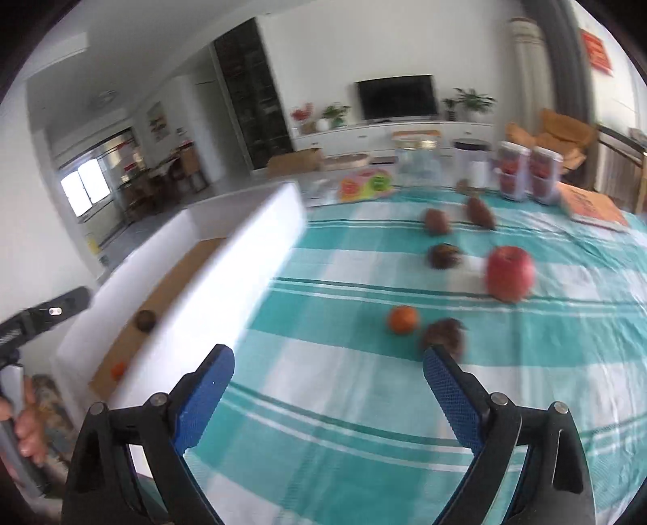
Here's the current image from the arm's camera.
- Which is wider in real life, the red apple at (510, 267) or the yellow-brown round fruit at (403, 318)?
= red apple
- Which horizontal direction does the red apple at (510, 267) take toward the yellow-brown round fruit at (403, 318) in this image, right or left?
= left
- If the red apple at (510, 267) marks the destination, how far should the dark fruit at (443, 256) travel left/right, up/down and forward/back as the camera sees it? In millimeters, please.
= right by 48, down by 15 and back by 69
